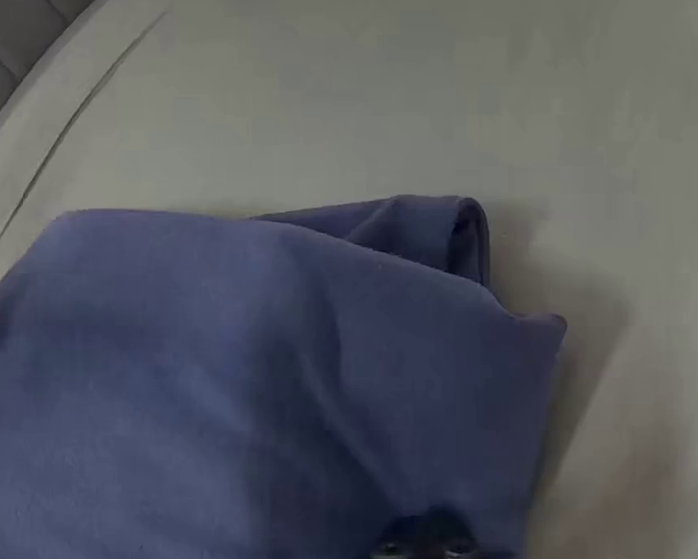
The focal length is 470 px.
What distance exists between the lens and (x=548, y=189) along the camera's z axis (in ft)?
0.41

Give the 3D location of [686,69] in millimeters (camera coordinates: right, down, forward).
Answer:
(116, -80, 126)

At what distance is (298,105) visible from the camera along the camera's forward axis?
0.20 metres

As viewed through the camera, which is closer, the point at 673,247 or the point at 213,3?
the point at 673,247

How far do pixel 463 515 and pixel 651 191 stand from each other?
0.334ft

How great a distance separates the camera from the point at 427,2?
0.665ft

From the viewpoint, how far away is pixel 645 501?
79mm

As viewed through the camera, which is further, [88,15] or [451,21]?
[88,15]

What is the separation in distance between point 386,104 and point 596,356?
0.402ft

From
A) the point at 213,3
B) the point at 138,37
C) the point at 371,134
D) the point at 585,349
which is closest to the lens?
the point at 585,349

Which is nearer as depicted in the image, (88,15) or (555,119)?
(555,119)

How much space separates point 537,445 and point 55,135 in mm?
432

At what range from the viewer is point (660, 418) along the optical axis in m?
0.09

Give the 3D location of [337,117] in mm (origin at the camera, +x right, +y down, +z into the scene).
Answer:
(-6, -65, 181)

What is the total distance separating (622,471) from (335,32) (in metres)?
0.23

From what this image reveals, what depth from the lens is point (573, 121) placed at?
13.4 cm

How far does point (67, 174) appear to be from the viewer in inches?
11.38

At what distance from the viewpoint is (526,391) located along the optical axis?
98 millimetres

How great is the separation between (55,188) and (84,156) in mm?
32

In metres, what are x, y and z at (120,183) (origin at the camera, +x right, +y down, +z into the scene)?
(-0.127, -0.054, 0.238)

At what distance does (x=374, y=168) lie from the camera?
0.16 meters

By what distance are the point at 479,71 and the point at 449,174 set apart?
5.3 cm

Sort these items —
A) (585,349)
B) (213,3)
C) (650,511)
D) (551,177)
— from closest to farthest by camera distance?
(650,511), (585,349), (551,177), (213,3)
